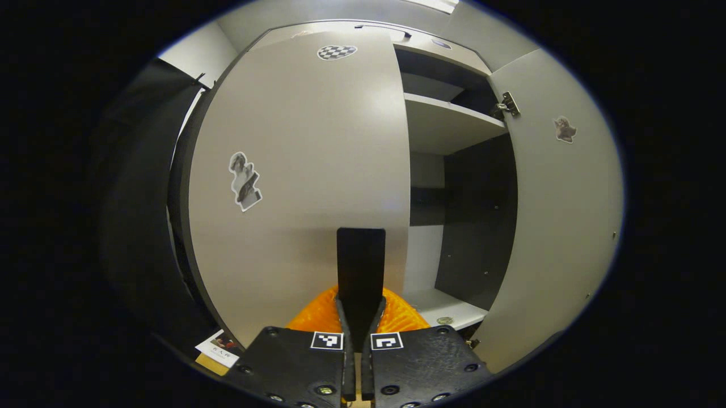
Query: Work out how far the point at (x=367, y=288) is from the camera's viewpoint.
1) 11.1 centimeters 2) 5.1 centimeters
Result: 1
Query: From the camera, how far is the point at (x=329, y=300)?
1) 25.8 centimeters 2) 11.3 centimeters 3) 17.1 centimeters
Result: 2
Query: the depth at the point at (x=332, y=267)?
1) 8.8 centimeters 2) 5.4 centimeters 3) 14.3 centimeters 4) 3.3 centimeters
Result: 3
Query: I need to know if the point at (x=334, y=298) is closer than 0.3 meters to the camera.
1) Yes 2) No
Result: 1
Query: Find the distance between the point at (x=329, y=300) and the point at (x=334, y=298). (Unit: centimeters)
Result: 0.4 centimeters
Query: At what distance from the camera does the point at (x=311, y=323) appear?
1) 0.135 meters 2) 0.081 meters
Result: 2
